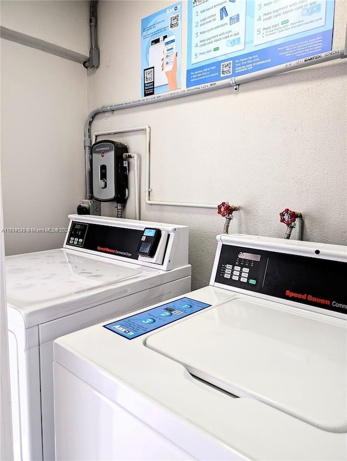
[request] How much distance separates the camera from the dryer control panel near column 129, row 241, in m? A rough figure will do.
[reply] 1.98 m
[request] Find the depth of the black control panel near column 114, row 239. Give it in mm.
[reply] 2047 mm
